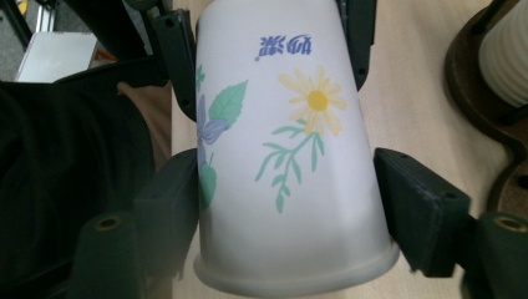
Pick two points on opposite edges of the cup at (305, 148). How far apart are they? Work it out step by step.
Actual size ≈ 4.6 cm
Endpoints: (198, 148), (369, 148)
Size in the image = 369 - 198 = 171 px
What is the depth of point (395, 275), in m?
0.157
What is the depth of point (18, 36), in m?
1.069
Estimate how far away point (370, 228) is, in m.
0.065
